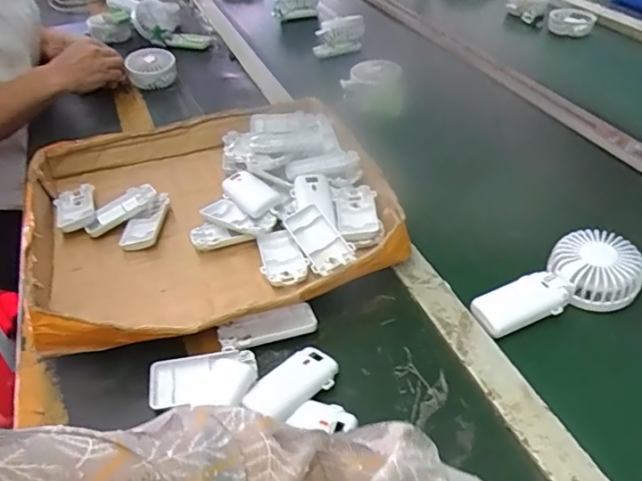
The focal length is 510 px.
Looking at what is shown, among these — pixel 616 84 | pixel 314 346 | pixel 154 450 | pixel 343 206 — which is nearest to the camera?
pixel 154 450

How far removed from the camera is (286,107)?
768 millimetres

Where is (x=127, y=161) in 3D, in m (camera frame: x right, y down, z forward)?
(-0.273, -0.112, 0.722)

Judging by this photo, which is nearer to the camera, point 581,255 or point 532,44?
point 581,255

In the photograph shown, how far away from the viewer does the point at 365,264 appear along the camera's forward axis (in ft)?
1.702

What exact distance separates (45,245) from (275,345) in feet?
0.975

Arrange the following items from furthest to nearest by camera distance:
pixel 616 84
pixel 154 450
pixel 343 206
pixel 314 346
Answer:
1. pixel 616 84
2. pixel 343 206
3. pixel 314 346
4. pixel 154 450

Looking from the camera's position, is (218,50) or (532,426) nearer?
(532,426)

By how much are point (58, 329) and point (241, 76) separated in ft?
2.095

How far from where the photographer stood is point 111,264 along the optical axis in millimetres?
596

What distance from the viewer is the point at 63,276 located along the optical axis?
0.588 meters

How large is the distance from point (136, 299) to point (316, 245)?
20.3 centimetres

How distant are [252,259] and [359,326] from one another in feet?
0.482

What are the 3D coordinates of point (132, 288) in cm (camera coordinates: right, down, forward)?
(-21.0, 5.3, 56.9)

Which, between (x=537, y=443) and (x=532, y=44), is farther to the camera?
(x=532, y=44)

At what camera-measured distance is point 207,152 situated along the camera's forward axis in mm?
754

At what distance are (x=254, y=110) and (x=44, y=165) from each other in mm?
294

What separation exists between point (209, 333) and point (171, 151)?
0.339m

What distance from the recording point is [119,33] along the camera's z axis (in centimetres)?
108.1

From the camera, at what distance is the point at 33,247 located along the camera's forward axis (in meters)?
0.535

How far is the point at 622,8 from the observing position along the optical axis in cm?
112.2

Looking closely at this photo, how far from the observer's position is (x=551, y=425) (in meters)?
0.432

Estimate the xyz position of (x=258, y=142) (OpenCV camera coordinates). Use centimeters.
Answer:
(-8.5, -13.1, 68.7)
